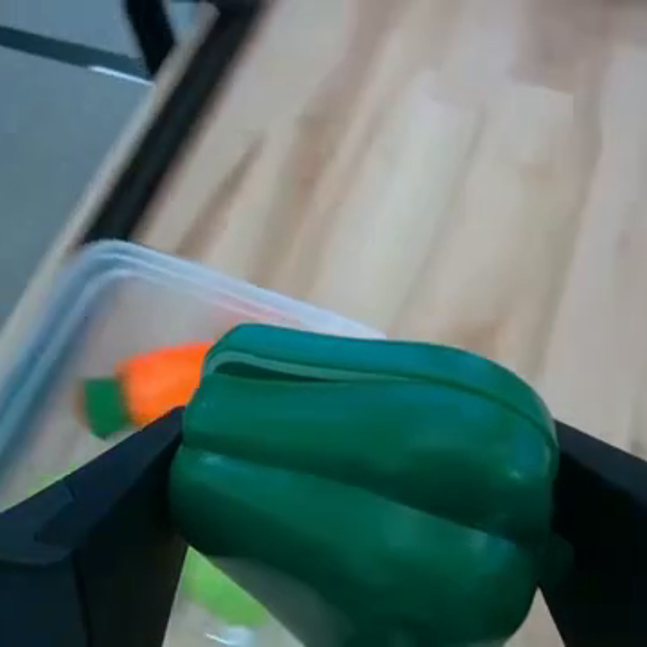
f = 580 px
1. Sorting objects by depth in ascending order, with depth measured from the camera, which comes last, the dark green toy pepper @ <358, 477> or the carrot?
The carrot.
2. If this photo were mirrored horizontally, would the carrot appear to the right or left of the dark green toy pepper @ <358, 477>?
Right.
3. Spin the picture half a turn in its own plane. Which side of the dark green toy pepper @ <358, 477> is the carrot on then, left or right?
Right.
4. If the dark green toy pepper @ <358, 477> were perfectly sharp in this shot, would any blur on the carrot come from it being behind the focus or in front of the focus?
Behind the focus.
